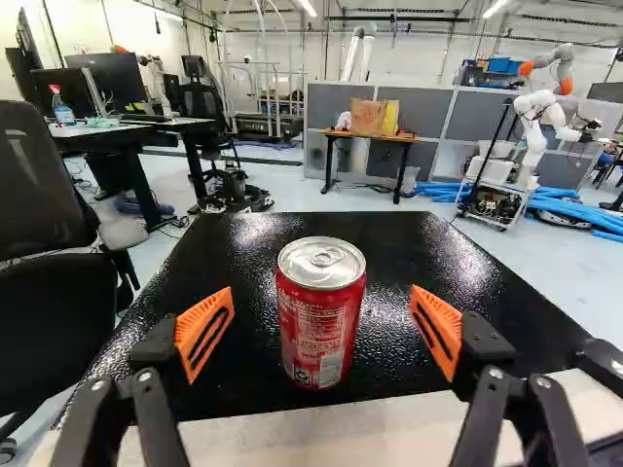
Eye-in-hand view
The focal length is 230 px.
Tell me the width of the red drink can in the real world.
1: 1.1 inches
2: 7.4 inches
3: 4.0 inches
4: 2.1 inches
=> 4
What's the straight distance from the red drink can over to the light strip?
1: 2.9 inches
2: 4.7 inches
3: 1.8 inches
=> 1
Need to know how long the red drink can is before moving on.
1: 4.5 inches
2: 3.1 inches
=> 1
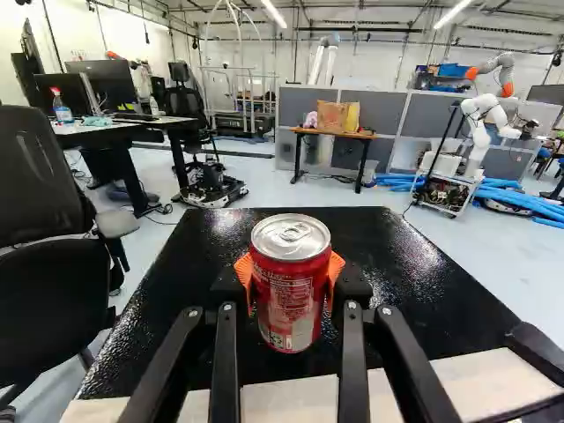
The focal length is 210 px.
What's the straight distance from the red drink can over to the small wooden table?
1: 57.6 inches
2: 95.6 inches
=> 2
